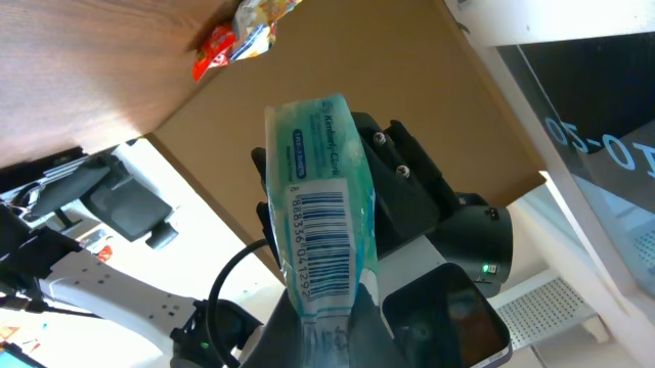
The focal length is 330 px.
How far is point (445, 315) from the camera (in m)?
0.147
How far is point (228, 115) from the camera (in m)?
0.900
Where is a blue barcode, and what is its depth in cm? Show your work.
Location: (325, 244)
Opposite edges: (319, 192), (332, 295)
Apparent span = √((332 - 319)² + (295 - 192)²) = 104 px
True span ≈ 2.4 cm
Distance = focal length × true span / apparent span = 330 × 2.4 / 104 = 7.6 cm
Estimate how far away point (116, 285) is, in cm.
43.9
